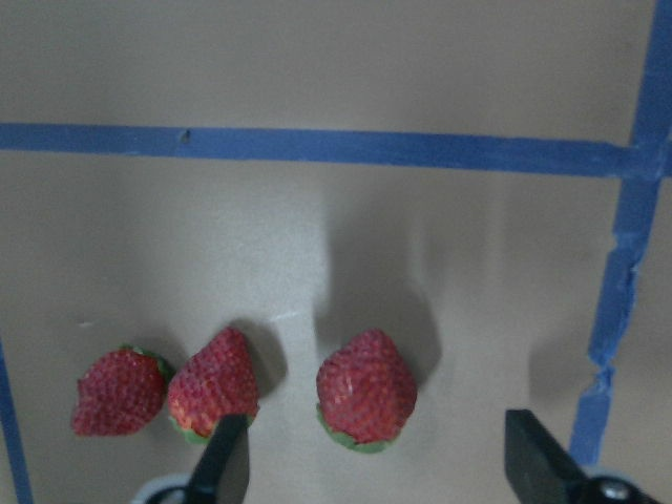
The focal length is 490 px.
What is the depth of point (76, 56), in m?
0.164
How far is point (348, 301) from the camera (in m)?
0.166
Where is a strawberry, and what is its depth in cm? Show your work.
Position in the image: (213, 387)
Edges: (169, 406), (251, 368)
Span in pixels = sqrt((251 - 169)^2 + (406 - 368)^2) = 90 px
Actual span ≈ 2.9 cm
Distance from the camera = focal length * actual span / span in pixels = 490 * 2.9 / 90 = 15.8 cm
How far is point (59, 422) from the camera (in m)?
0.215
